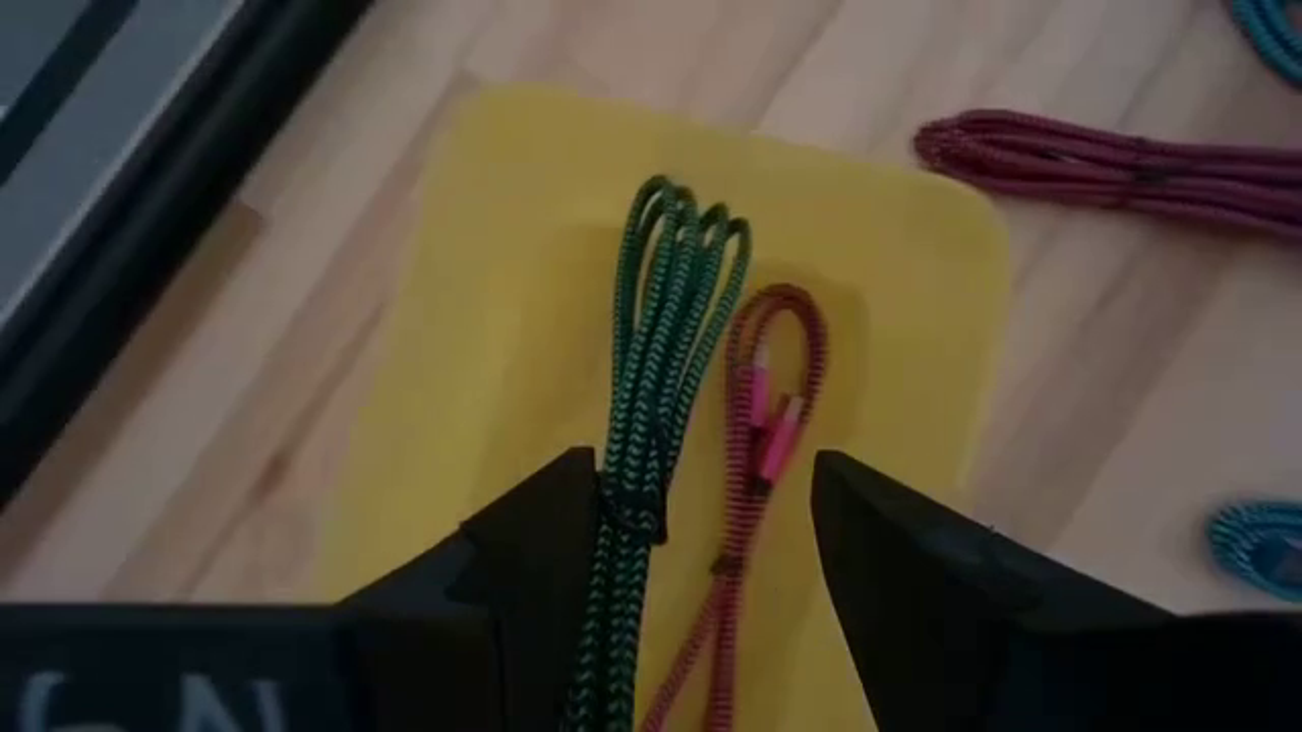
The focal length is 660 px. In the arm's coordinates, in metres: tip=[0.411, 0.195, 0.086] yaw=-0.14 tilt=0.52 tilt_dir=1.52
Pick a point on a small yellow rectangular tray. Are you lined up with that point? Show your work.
Small yellow rectangular tray: at (511, 267)
Spot straight below the gripper: (708, 484)
Error right in the image ~ -0.059 m
Error up in the image ~ 0.065 m
Image right, in the arm's axes = (cos(yaw), sin(yaw)) = (cos(-0.14), sin(-0.14)) = (0.990, -0.140)
Image up, in the arm's axes = (-sin(yaw), cos(yaw)) = (0.140, 0.990)
Move = error right * image right + error up * image up = -0.059 * (0.990, -0.140) + 0.065 * (0.140, 0.990) = (-0.049, 0.073) m
Goal = tip + move = (0.411, 0.195) + (-0.049, 0.073) = (0.362, 0.268) m
Distance to move = sqrt((-0.049)**2 + 0.073**2) = 0.088 m
Lined up (within 0.02 m)? 0.088 >= 0.02, so no
